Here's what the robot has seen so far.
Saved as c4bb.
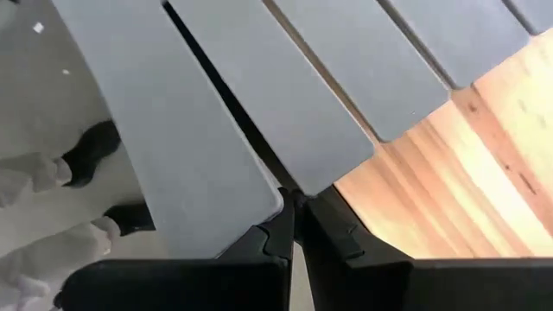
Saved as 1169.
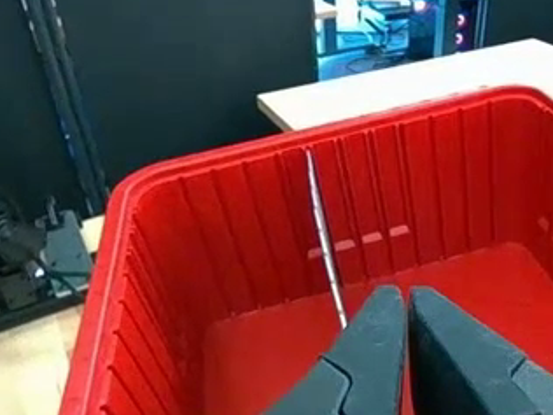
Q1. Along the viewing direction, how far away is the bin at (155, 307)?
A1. 0.498 m

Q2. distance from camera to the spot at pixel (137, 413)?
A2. 0.392 m

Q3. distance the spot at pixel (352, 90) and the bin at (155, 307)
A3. 0.748 m

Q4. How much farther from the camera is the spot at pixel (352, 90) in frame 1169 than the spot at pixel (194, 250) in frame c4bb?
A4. 1.018 m

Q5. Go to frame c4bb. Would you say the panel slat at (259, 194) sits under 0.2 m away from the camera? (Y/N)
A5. Y

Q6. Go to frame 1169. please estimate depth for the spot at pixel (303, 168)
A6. 0.586 m

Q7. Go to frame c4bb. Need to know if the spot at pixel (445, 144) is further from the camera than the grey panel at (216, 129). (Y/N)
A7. Y

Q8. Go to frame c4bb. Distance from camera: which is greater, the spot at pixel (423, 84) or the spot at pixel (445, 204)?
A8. The spot at pixel (445, 204)

